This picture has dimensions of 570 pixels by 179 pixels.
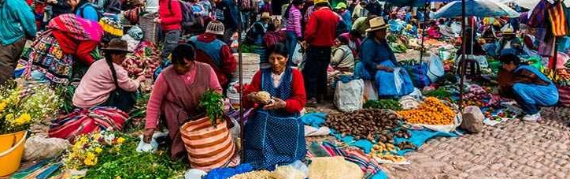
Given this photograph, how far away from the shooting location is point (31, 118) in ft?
13.4

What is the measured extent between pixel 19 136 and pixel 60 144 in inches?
17.3

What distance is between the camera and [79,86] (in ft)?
16.3

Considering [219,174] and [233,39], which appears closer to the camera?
[219,174]

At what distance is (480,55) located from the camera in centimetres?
1055

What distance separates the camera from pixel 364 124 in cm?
576

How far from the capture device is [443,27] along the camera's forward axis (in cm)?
1871

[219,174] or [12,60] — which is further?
[12,60]

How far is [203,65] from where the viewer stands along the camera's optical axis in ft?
13.9

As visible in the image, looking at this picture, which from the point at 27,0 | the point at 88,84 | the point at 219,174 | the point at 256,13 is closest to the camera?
the point at 219,174

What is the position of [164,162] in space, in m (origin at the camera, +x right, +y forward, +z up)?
(-1.00, 3.99, -0.61)

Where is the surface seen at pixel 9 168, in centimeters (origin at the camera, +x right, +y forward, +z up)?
(-234, 407, -67)

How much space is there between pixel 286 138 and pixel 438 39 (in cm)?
1614

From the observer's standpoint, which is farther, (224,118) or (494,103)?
(494,103)

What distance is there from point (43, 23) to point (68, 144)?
9339 mm

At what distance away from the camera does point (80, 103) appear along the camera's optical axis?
4878 mm

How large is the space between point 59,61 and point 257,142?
2.75m

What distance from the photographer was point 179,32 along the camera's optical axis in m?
8.14

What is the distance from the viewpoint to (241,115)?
12.8 feet

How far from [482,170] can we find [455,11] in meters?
6.67

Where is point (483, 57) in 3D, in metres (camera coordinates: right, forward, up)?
(4.37, 10.39, 0.71)

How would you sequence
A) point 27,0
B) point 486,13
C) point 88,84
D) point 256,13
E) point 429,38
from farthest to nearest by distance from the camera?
point 429,38 → point 256,13 → point 27,0 → point 486,13 → point 88,84

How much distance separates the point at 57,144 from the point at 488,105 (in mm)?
6073
